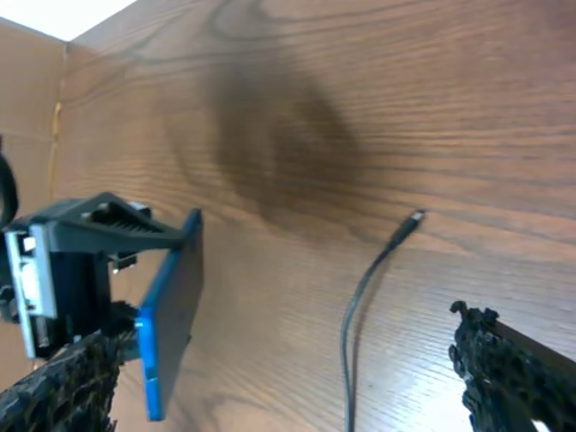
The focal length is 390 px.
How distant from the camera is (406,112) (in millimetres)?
317

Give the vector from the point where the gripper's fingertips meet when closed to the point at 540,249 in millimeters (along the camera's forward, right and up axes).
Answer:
(160, 166, 13)

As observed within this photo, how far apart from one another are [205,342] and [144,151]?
30.1 centimetres

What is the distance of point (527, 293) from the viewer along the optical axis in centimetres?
25.7

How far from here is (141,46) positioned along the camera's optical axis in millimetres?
607

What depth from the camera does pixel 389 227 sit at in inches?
12.64

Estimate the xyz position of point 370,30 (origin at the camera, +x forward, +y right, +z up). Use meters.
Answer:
(0.343, 0.072, 0.163)

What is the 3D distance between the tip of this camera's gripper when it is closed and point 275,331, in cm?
30.9

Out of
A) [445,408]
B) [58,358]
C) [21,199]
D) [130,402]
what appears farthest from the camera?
[21,199]

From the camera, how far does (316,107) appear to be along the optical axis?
0.38m

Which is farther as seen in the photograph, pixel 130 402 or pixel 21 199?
pixel 21 199

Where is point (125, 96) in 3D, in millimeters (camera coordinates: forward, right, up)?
(633, -271, 199)

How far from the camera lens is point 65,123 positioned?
2.625 ft

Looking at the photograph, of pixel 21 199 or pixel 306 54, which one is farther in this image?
pixel 21 199

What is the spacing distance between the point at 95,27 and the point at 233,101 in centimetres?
47.7

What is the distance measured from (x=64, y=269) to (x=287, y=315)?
0.21 metres

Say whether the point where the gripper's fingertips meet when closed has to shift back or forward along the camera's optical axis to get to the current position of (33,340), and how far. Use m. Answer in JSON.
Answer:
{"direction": "forward", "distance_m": 0.154}

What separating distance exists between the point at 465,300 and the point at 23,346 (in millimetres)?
912

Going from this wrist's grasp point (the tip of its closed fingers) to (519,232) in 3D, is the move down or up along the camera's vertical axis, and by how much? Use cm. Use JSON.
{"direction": "up", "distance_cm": 2.4}

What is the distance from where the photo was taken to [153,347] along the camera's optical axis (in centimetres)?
18.7

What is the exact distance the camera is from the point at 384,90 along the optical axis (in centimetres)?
33.1

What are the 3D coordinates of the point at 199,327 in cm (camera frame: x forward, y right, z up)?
(47.0, -10.7, -13.5)

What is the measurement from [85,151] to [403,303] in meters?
0.66

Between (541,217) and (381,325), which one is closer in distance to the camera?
(541,217)

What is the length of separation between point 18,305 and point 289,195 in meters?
0.24

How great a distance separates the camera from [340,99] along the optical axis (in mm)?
359

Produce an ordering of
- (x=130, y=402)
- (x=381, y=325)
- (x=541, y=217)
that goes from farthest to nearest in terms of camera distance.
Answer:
(x=130, y=402)
(x=381, y=325)
(x=541, y=217)
